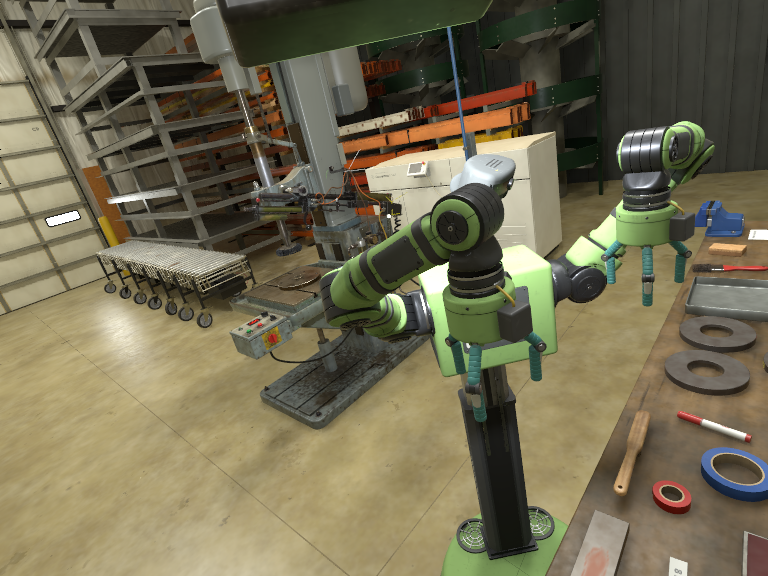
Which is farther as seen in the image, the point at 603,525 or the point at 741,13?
the point at 741,13

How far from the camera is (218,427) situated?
2.931 metres

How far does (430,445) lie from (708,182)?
5730mm

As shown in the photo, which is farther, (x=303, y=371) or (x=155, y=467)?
(x=303, y=371)

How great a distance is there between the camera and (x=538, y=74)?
587.7 centimetres

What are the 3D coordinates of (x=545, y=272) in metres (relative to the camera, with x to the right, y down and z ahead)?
(0.341, -0.033, 0.886)

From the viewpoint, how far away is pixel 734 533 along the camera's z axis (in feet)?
2.448

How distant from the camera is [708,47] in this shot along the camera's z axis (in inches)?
215.12

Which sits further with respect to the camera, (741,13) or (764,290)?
(741,13)

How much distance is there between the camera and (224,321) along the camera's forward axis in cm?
479.8

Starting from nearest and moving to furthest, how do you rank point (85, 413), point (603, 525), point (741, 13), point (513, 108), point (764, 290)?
point (603, 525), point (764, 290), point (85, 413), point (513, 108), point (741, 13)

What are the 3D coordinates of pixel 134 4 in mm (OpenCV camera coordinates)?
(-5094, -5789, 8572)

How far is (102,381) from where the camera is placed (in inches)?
158.85

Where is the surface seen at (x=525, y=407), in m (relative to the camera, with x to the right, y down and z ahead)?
(0.826, 0.697, 2.450)

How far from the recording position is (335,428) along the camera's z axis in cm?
264.8

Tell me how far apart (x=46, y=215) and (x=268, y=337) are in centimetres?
815.0

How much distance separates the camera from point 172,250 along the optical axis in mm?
5961

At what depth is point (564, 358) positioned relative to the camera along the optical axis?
2795mm

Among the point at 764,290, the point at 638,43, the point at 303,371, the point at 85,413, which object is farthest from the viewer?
the point at 638,43

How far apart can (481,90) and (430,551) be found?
25.198 ft

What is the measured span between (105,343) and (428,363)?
161.45 inches

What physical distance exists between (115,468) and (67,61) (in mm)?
8554

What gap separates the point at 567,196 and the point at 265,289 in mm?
5379
